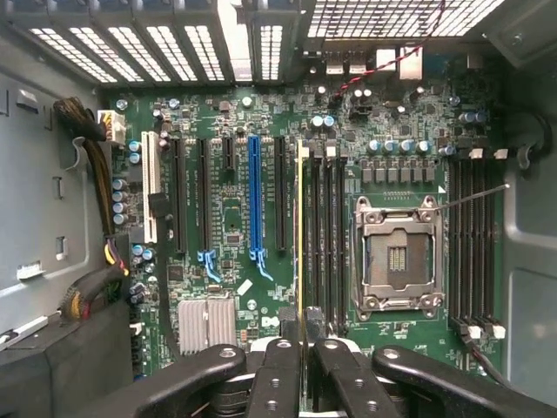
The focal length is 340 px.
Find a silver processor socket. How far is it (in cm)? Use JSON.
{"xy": [396, 257], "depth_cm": 28.5}
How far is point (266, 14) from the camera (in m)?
0.173
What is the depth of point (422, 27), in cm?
23.1
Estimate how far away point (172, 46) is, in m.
0.206
